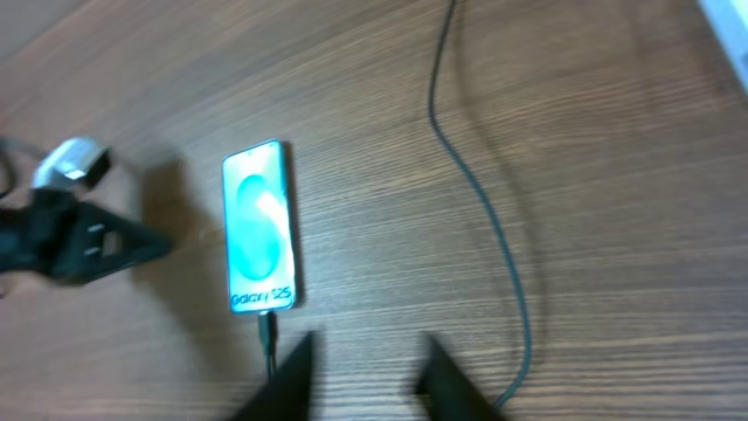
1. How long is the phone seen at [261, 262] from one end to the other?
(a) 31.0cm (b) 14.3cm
(b)
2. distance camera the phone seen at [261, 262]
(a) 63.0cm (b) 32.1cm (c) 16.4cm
(b)
